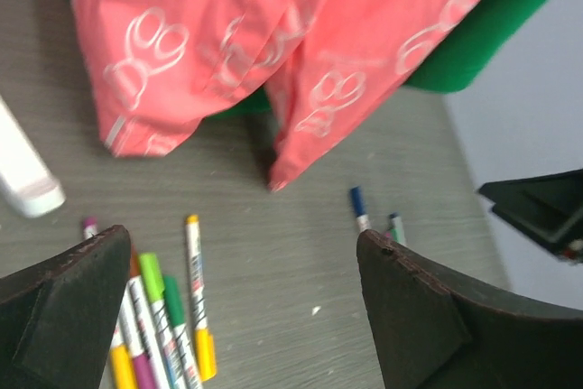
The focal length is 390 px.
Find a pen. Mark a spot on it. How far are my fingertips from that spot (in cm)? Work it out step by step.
Where the fingertips would meet: pixel (242, 235), depth ~ 14.9 cm
Pen: pixel (205, 341), depth ~ 32.4 cm
Forward = object depth - fingertip depth = 32.4 - 14.9 = 17.5 cm
Right of the fingertips ~ -3.4 cm
Down from the fingertips ~ 11.0 cm
Total distance = sqrt(forward**2 + right**2 + down**2) = sqrt(17.5**2 + (-3.4)**2 + 11.0**2) = 20.9 cm
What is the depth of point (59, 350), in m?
0.092
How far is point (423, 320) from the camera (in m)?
0.092
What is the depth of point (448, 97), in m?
0.837
